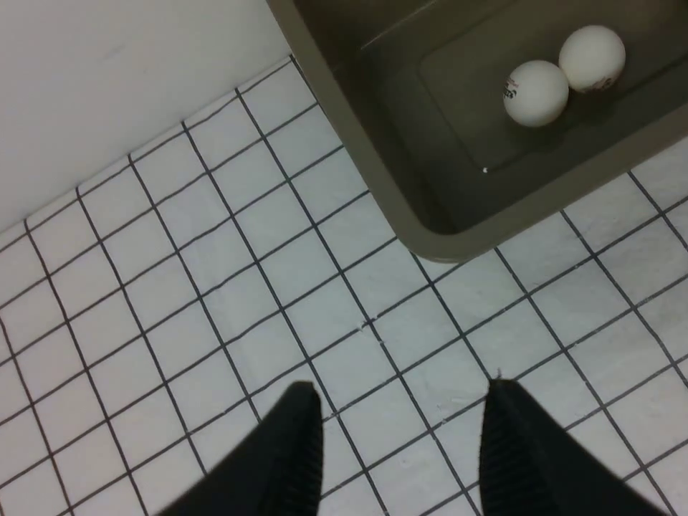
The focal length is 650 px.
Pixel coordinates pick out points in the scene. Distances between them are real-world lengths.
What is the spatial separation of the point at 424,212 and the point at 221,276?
16.2 centimetres

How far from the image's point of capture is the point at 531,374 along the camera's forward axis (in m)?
0.388

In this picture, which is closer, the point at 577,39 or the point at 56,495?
the point at 577,39

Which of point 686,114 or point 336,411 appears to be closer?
point 686,114

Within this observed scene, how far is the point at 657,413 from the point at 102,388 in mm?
362

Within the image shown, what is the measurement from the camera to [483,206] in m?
0.418

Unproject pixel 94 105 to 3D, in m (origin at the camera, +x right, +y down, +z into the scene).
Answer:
(-0.162, -0.099, 0.437)

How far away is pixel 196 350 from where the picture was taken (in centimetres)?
45.1

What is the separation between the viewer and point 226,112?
1.601ft

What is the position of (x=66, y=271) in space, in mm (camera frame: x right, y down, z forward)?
(-204, 10, 494)

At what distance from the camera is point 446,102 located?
0.443 m

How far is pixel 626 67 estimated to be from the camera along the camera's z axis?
16.32 inches

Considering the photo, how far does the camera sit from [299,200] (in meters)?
0.457

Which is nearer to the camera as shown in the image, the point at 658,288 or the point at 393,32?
the point at 658,288

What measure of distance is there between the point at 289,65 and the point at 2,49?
18.8cm

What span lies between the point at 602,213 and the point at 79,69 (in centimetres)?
33.1

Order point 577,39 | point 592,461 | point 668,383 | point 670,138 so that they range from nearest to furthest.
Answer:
point 592,461
point 670,138
point 668,383
point 577,39

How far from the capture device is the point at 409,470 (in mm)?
394

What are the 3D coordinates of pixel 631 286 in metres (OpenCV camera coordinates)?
(0.175, 0.017, 0.384)

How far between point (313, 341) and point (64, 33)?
0.231 m

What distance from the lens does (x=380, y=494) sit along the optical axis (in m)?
0.395

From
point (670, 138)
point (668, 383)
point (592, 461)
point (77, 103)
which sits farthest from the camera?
point (77, 103)

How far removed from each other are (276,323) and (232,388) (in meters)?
0.051
